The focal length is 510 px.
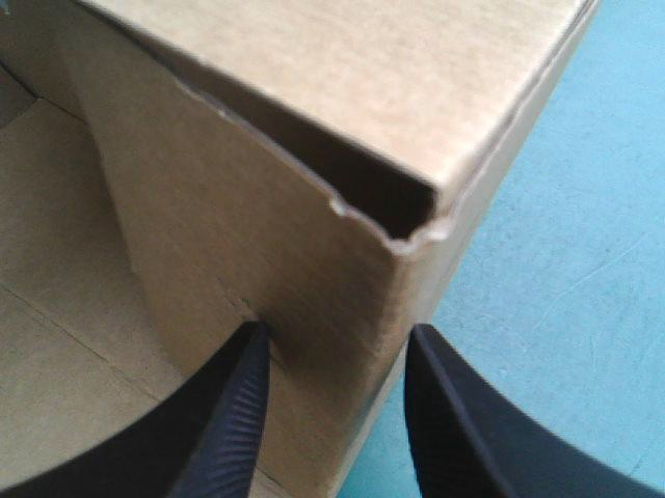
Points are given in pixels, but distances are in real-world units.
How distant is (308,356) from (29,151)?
27.1 cm

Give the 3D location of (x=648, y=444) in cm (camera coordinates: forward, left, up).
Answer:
(23.7, -14.6, -10.1)

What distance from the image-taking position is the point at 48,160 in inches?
12.11

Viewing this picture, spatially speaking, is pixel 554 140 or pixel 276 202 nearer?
pixel 276 202

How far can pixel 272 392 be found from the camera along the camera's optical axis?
15.5 centimetres

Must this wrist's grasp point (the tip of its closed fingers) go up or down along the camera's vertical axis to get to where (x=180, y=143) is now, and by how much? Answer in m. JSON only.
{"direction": "up", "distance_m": 0.048}

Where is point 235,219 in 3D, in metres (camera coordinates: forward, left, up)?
(0.102, 0.019, 0.001)

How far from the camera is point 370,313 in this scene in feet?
0.287

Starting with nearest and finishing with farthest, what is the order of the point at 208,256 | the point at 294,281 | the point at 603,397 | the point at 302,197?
the point at 302,197 → the point at 294,281 → the point at 208,256 → the point at 603,397

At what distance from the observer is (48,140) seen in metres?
0.314

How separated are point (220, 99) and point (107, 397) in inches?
8.38

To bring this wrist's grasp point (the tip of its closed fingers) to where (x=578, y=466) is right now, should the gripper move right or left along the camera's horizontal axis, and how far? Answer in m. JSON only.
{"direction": "right", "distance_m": 0.031}

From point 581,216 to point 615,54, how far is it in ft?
0.432

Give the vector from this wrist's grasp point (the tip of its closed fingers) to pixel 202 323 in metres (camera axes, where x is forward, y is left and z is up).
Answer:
(0.047, 0.044, 0.000)

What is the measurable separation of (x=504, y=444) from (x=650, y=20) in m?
0.390

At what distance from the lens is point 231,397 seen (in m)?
0.086

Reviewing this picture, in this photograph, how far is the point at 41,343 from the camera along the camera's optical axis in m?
0.259

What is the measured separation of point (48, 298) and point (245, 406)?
8.58 inches

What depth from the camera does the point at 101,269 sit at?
0.277 m

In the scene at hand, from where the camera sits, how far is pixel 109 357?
0.840 ft

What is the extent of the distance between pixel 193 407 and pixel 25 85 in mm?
307

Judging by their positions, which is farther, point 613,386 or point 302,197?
point 613,386

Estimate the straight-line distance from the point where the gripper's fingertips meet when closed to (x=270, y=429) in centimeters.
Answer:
7.8

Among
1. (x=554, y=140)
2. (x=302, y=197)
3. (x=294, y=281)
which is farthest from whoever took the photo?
(x=554, y=140)

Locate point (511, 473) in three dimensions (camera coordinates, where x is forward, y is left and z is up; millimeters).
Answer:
(65, -23, -31)

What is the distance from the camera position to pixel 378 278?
0.079 m

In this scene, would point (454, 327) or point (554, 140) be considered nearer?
point (454, 327)
